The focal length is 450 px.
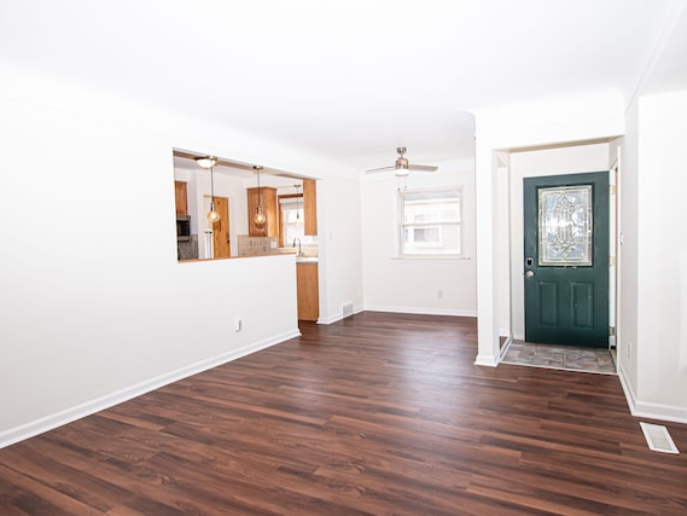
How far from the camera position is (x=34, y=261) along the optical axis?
3.02 metres

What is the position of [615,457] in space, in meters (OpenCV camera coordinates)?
(1.54, 1.13, 2.59)

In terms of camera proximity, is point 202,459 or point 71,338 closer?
point 202,459

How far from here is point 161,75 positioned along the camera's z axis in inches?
124

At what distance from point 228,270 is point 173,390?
4.62 ft

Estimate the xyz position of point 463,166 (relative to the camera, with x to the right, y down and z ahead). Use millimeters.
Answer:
(1849, -1422, 7034)

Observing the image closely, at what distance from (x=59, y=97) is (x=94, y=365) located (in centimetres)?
198

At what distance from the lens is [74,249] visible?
3257 millimetres

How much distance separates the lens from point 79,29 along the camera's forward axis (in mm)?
2469

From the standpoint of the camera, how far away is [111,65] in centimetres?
296

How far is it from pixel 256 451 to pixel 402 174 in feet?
11.3

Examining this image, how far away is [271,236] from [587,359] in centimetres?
521

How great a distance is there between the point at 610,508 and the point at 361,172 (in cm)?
623

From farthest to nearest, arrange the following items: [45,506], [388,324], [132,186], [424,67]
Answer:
[388,324] → [132,186] → [424,67] → [45,506]

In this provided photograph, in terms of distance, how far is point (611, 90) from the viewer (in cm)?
365

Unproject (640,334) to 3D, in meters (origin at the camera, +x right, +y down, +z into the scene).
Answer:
(2.06, 0.53, 3.17)

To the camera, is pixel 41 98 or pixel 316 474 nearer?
pixel 316 474

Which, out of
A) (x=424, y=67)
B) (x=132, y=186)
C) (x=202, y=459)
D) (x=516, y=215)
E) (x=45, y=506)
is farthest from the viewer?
(x=516, y=215)

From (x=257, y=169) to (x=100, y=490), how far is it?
3.81 meters

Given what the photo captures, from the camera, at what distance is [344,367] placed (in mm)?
4458

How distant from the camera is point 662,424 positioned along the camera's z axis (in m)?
3.00

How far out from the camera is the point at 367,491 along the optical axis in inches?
90.2

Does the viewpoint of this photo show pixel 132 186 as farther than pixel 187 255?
No
